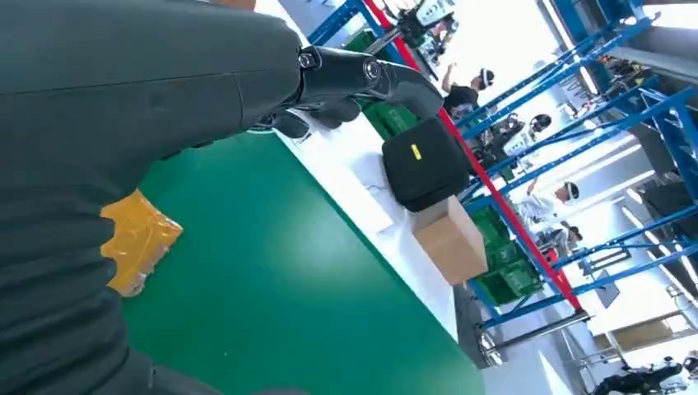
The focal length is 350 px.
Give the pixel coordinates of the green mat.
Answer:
(271, 280)

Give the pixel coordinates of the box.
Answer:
(451, 238)

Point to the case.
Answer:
(424, 163)

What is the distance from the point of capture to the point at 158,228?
36.7cm

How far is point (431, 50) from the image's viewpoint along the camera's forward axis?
12.707 feet

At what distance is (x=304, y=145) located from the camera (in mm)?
752

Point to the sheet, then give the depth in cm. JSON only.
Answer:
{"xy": [136, 242], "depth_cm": 33.6}

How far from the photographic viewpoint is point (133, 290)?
335 mm
